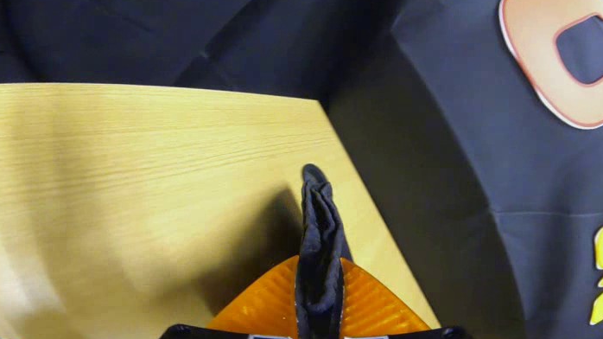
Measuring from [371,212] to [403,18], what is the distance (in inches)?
13.47

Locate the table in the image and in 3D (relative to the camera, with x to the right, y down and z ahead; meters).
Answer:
(104,181), at (-0.135, 0.012, 0.155)

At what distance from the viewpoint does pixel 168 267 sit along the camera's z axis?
16.0 cm

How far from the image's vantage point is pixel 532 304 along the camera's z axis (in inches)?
10.96

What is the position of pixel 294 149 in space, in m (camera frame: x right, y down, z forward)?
(-0.010, -0.029, 0.349)

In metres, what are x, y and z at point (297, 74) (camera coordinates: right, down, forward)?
(-0.009, -0.191, 0.467)

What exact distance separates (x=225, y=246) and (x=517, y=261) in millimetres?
391

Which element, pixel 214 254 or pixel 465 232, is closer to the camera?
pixel 214 254

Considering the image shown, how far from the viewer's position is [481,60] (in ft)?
0.94

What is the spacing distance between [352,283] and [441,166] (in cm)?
29.1

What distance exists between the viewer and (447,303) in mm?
393

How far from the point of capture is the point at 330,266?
13.0 cm

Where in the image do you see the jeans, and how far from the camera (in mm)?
(318, 241), 155 mm

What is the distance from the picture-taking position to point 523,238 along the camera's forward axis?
0.29 m

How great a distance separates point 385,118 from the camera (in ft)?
1.26

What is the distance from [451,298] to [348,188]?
0.977ft

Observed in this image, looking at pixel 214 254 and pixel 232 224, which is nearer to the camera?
pixel 214 254

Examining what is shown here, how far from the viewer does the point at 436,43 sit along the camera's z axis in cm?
31.0

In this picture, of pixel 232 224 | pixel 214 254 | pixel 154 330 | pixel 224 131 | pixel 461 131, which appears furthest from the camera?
pixel 461 131
